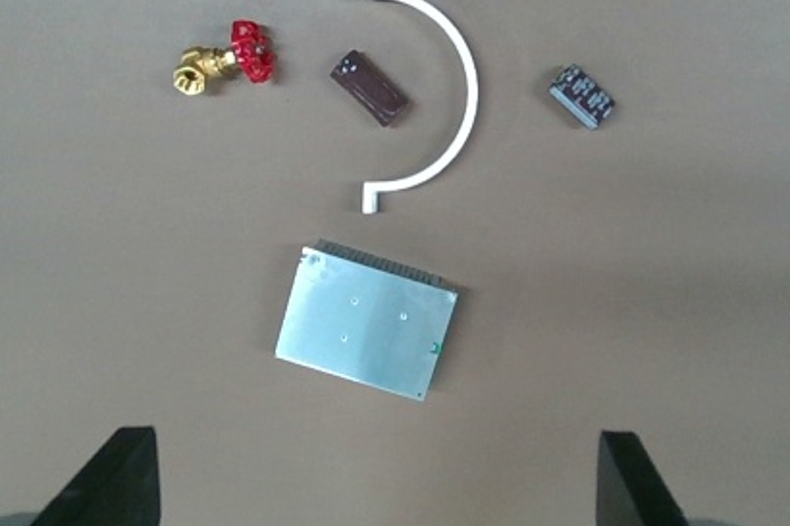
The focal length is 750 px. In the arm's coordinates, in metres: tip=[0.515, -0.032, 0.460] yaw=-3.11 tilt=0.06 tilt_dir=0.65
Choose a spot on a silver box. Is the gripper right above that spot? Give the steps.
Silver box: at (368, 316)
Where the gripper would land: (441, 193)
Gap right in the image ≈ -0.059 m
Gap up in the image ≈ -0.096 m
Image right, in the arm's axes = (cos(yaw), sin(yaw)) = (cos(-3.11), sin(-3.11)) = (-1.000, -0.032)
Image up, in the arm's axes = (-sin(yaw), cos(yaw)) = (0.032, -1.000)
Move = gap right × image right + gap up × image up = -0.059 × (-1.000, -0.032) + (-0.096) × (0.032, -1.000) = (0.056, 0.098) m
New position = tip + move = (0.515, -0.032) + (0.056, 0.098) = (0.571, 0.066) m
Distance to move = √(0.056² + 0.098²) = 0.113 m
Lined up (within 0.02 m)? 0.113 ≥ 0.02, so no
